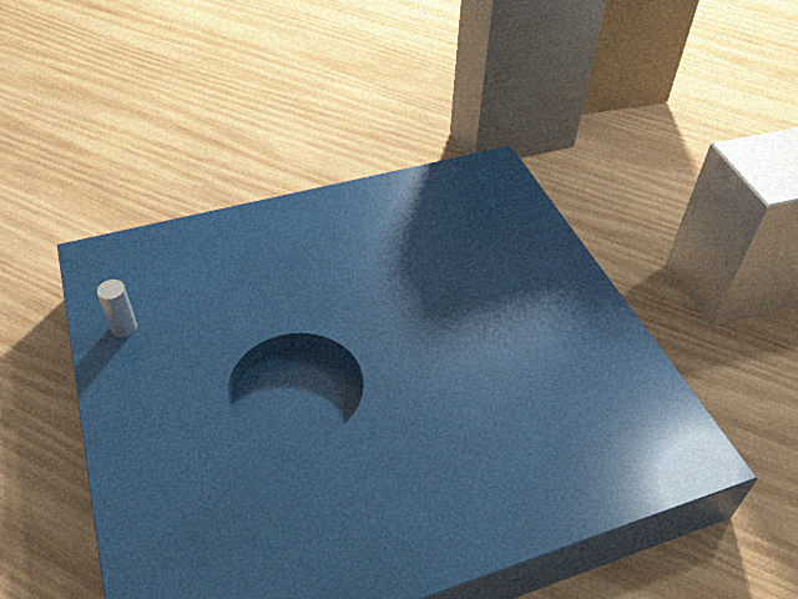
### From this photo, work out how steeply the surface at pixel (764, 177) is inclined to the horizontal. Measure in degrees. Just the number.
0

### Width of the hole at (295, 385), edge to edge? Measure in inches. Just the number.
2

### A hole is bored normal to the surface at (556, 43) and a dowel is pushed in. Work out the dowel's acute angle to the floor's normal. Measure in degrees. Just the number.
90

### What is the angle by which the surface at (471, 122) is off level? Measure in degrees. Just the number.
90

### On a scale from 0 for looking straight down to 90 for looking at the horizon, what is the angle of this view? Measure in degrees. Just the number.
42

